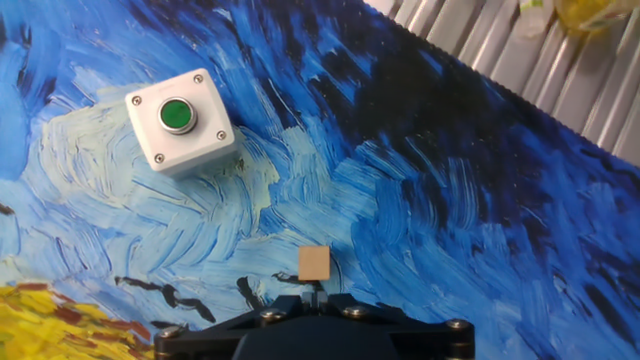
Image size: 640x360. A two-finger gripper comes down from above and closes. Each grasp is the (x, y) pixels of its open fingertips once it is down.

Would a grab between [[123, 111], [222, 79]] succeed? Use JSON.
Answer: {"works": true}

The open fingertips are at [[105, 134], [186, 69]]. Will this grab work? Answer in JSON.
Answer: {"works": false, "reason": "slips"}

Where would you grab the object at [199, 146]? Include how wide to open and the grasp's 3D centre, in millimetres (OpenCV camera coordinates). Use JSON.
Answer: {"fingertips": [[133, 144], [234, 106]], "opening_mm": 90, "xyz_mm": [-118, -43, 387]}

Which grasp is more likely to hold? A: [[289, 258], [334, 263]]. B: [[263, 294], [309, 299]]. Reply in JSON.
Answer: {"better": "A", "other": "misses"}

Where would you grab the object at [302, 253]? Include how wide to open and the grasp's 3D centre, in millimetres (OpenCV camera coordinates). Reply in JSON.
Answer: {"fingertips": [[285, 262], [338, 260]], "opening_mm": 50, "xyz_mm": [-10, 82, 429]}

